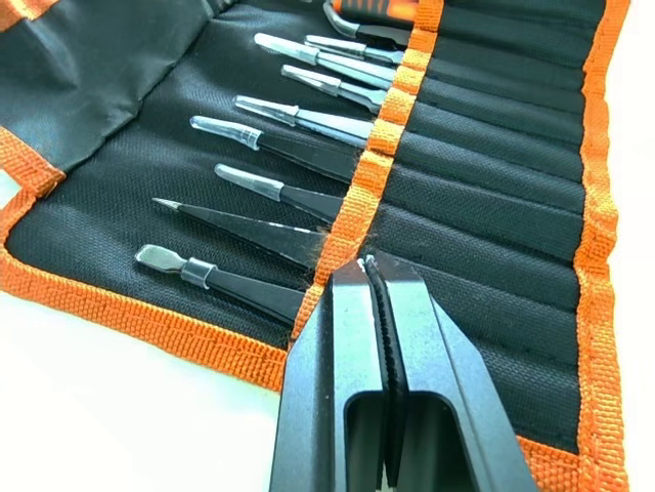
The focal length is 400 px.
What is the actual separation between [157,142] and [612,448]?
14.9 centimetres

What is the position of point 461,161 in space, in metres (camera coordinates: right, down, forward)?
(0.042, -0.026, 0.125)

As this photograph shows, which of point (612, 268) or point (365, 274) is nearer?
point (365, 274)

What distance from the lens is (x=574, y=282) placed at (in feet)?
0.358

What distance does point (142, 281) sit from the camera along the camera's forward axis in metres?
0.105

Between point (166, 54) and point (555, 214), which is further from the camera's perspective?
point (166, 54)

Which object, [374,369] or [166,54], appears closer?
[374,369]

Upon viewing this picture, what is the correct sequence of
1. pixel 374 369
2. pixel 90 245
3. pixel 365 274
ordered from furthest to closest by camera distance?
pixel 90 245 → pixel 365 274 → pixel 374 369

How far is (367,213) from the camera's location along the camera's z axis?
117 millimetres

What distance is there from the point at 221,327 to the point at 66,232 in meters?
0.053

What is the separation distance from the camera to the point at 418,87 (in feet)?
0.463

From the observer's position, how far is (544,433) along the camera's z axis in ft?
0.290

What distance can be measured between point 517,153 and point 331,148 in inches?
2.38

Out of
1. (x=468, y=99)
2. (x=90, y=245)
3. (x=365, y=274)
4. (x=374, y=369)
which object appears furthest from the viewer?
(x=468, y=99)

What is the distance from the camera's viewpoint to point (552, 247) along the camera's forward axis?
11.4 cm

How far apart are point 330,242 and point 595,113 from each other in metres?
0.108

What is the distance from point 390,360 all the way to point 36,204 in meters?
0.112

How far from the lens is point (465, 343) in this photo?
68 millimetres

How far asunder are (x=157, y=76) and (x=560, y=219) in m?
0.145

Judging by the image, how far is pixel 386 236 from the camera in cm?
11.6

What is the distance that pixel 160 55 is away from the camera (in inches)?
5.92

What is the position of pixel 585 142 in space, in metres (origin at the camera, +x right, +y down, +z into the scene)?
(0.088, -0.034, 0.135)

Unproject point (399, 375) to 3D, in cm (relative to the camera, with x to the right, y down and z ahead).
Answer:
(1.1, 2.0, 6.1)
